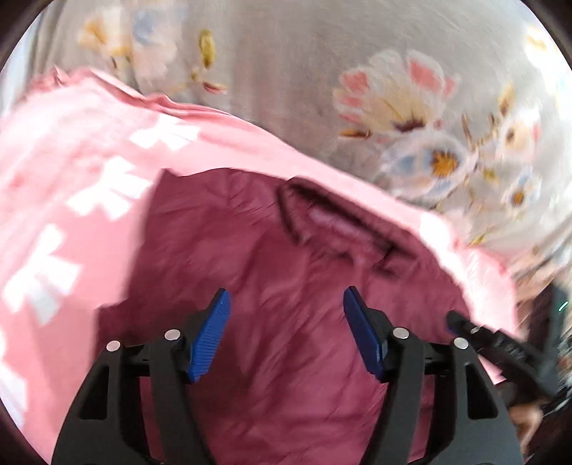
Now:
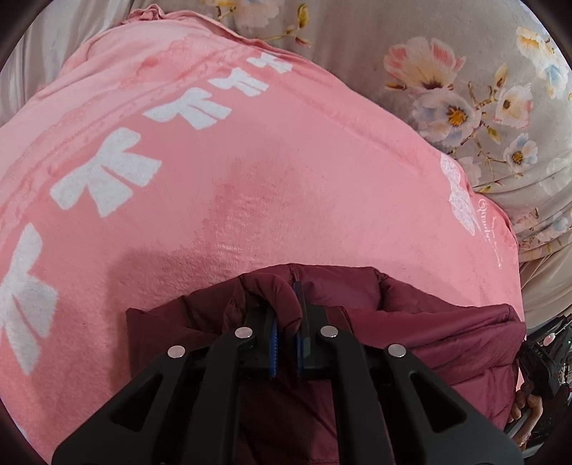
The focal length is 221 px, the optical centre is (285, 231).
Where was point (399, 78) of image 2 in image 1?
[359, 121]
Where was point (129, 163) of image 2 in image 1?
out of view
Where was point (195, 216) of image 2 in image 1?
out of view
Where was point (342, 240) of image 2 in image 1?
out of view
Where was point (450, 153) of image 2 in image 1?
[434, 208]
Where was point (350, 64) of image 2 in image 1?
[284, 111]
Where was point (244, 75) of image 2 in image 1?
[117, 168]
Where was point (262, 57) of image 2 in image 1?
[157, 125]
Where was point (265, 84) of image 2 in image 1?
[143, 178]
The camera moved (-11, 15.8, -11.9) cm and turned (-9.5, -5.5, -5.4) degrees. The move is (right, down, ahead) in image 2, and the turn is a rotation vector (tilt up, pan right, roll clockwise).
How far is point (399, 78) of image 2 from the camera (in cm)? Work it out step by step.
In image 1: (359, 121)
Lens distortion: too large to triangulate
Depth by eye: about 39.0 cm
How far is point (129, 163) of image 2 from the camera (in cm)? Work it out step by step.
In image 1: out of view, so can't triangulate
Depth by eye: about 16.9 cm
